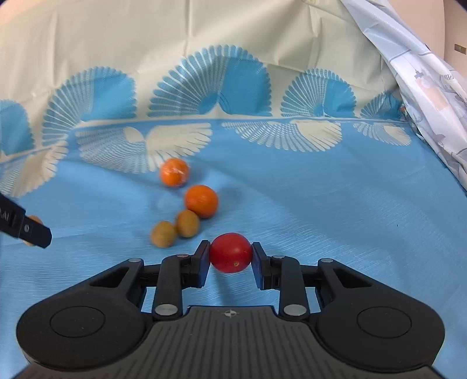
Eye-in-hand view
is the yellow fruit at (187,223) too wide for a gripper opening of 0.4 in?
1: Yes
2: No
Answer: 1
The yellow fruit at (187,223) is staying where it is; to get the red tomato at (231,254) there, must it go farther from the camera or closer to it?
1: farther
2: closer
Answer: 1
